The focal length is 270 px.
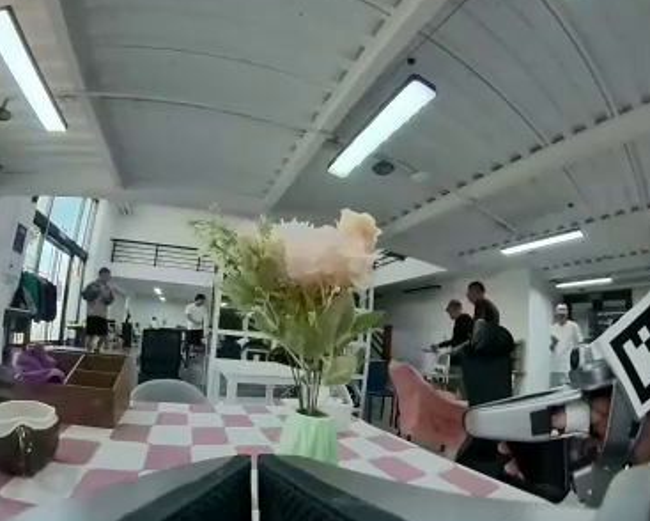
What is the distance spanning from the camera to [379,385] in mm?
3337

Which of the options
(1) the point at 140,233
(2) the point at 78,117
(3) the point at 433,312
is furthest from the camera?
(3) the point at 433,312

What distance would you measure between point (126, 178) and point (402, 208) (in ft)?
12.145

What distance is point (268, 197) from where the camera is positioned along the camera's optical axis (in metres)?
3.566

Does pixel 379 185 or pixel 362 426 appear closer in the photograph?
pixel 362 426

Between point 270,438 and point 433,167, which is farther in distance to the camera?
point 433,167

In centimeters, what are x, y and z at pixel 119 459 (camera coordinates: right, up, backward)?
(-25.2, -24.7, -20.8)

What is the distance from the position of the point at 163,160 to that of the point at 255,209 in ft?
4.424

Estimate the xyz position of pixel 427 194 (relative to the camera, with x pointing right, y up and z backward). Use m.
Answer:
(1.329, 0.873, -3.589)

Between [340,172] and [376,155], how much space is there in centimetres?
58.4

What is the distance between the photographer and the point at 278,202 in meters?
3.807

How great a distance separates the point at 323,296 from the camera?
0.718 feet

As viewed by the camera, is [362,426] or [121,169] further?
[121,169]

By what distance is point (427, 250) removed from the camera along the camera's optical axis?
5.039 metres

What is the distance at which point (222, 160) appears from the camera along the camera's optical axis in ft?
9.512

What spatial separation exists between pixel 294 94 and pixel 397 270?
164.77 inches

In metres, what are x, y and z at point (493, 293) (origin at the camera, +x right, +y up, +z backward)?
(3.623, -0.546, -5.594)

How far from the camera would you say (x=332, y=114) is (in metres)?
2.127

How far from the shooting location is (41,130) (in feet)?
5.851

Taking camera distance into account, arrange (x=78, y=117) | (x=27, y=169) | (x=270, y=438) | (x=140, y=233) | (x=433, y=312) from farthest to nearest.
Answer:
(x=433, y=312) → (x=140, y=233) → (x=27, y=169) → (x=78, y=117) → (x=270, y=438)

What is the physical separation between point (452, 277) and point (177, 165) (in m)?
5.357

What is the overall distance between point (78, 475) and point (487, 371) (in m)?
1.621

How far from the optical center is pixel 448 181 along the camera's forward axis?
10.686 feet
